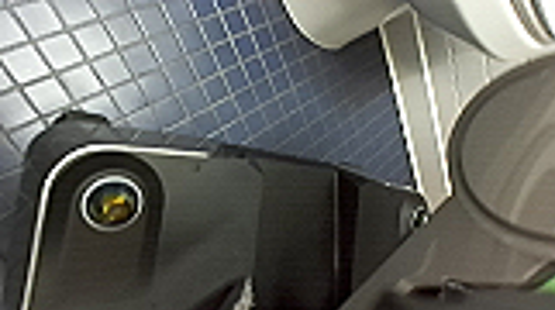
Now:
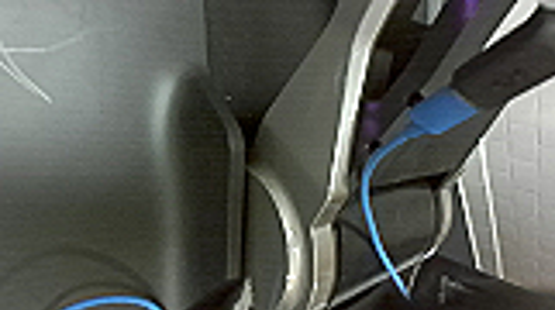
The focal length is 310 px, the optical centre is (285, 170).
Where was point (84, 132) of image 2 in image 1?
out of view
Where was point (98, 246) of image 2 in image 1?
out of view
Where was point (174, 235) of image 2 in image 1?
out of view
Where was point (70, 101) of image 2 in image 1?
out of view
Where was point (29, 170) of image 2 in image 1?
out of view
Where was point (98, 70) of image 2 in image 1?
out of view
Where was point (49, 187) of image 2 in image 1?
out of view
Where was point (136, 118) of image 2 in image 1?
out of view
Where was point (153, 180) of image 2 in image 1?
out of view
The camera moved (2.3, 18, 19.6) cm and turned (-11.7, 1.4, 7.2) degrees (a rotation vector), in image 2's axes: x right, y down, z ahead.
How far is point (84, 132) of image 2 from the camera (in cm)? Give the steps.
Same point in image 1: out of view, so can't triangulate
Estimated depth ~ 17.8 cm
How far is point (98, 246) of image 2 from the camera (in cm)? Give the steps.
Same point in image 1: out of view, so can't triangulate
Estimated depth ~ 18.7 cm
